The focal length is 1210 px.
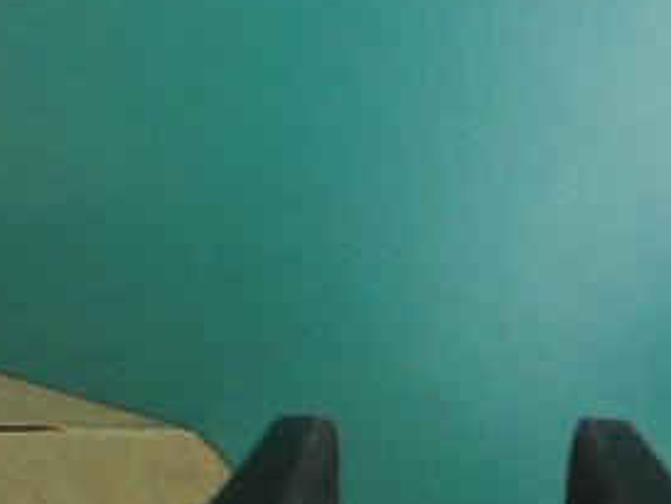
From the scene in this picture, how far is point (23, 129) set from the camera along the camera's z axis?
322 millimetres

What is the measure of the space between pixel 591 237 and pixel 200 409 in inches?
4.09

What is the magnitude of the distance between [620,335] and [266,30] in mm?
114

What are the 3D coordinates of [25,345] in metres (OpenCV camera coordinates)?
(-0.078, 0.023, 0.319)

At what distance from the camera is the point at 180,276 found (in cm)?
30.6

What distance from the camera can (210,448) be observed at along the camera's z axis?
288mm

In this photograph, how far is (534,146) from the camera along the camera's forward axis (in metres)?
0.277

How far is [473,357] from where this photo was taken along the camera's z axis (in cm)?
28.0

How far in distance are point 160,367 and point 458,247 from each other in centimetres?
8.1

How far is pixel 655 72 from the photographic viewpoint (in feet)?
0.882

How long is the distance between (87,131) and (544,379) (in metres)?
0.133

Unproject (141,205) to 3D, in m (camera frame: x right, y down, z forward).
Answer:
(-0.048, -0.012, 0.310)

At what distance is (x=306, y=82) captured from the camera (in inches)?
11.70

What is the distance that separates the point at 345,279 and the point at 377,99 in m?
0.044

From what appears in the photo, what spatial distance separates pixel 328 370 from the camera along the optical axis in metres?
0.292

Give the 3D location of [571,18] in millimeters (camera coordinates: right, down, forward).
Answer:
(55, -54, 276)

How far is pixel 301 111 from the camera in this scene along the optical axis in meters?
0.297

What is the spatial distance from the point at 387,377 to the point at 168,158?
79 mm
